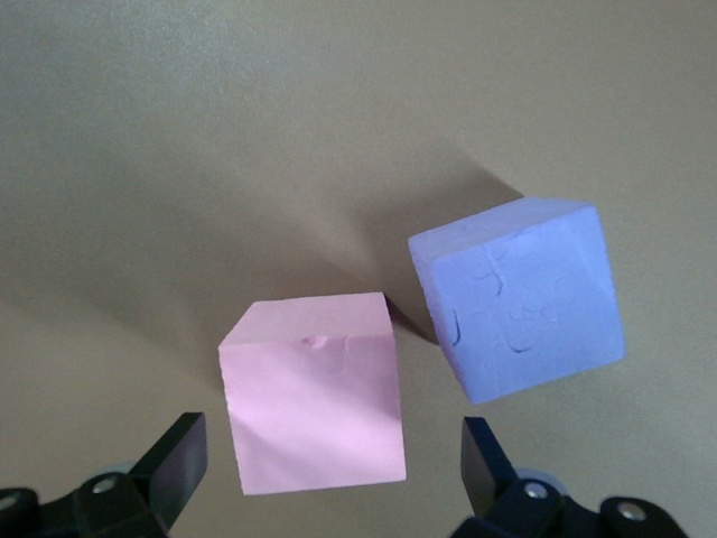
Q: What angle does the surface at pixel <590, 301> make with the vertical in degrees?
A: 88°.
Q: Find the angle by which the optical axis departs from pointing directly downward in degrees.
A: 11°.
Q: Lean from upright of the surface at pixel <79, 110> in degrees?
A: 90°.
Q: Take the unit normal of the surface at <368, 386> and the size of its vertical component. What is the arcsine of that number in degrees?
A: 88°.
